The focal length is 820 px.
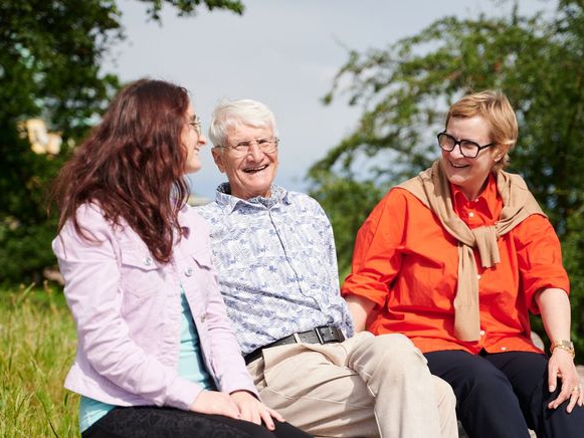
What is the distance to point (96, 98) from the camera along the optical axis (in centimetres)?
1174

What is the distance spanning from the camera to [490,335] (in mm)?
3390

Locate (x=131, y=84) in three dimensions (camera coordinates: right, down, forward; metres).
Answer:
(-0.50, -0.42, 2.54)

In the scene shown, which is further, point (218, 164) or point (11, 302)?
point (11, 302)

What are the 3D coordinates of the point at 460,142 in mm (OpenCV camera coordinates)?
(703, -320, 3411)

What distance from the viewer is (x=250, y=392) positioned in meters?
2.55

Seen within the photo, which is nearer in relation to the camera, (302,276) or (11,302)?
(302,276)

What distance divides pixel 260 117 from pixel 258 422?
1.32m

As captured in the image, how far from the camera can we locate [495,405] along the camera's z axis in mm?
2895

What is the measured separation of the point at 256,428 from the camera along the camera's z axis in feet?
7.66

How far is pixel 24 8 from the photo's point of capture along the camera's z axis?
757 centimetres

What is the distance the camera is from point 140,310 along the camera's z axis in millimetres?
2395

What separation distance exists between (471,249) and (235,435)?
1.52m

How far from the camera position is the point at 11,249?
38.2 feet

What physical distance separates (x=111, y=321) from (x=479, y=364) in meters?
1.46

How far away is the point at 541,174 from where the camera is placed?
901cm

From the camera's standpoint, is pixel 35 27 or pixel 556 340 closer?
pixel 556 340

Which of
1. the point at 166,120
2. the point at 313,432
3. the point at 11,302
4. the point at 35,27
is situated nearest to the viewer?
the point at 166,120

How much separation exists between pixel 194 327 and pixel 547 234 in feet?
5.62

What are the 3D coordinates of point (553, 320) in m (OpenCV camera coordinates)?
(1.05, 0.41, 3.31)

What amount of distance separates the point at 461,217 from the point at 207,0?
5.33 meters

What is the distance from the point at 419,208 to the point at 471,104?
19.1 inches

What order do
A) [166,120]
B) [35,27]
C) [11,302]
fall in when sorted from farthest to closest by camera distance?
[35,27] → [11,302] → [166,120]
